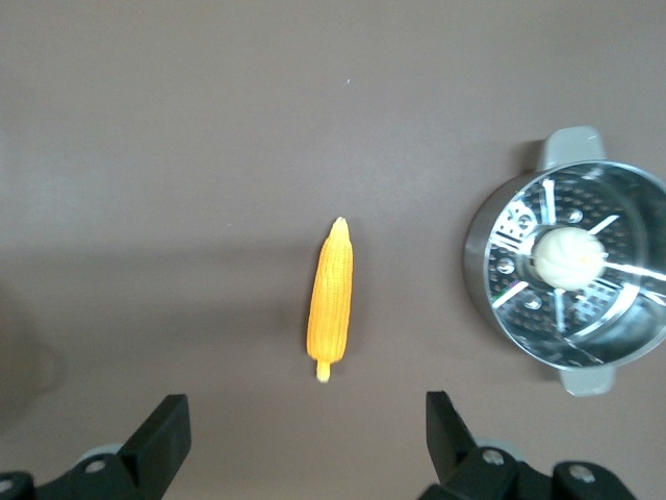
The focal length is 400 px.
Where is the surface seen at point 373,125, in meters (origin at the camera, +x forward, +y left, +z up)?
(0.500, -0.047, 0.156)

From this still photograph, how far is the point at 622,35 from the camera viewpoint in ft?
1.59

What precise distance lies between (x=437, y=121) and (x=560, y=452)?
0.48 metres

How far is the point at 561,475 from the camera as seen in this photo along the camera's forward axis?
9.5cm

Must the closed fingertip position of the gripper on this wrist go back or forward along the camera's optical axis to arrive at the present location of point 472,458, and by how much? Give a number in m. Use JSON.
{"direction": "back", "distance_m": 0.059}

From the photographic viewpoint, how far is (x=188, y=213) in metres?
0.52

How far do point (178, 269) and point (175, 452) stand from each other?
1.377 feet

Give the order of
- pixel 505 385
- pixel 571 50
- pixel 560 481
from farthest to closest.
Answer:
pixel 505 385, pixel 571 50, pixel 560 481

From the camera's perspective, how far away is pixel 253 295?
1.739 ft

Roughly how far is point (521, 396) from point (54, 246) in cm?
65.5

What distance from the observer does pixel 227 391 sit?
0.55 m

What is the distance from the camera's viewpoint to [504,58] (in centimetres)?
48.8

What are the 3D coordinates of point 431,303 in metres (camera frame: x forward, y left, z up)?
(0.530, -0.126, -0.068)

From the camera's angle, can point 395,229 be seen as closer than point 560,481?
No

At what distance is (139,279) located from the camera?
0.53 meters

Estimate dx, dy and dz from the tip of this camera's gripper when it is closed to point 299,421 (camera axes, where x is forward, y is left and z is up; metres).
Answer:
(0.389, 0.039, -0.174)

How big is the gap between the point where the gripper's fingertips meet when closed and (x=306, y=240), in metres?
0.36

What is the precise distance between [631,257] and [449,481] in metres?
0.55

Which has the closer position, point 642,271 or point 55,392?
point 642,271

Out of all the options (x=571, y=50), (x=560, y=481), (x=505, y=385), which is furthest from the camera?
(x=505, y=385)

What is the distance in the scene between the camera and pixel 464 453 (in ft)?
0.37

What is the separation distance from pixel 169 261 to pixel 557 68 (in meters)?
0.55

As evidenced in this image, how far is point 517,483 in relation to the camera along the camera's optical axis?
9.7 centimetres

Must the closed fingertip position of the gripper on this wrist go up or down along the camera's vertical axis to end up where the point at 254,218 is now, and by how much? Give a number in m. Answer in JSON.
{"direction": "up", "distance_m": 0.102}

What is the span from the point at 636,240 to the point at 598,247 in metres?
0.07

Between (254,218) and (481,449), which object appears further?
(254,218)

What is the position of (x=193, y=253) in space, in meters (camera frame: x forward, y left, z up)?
(0.522, 0.185, -0.003)
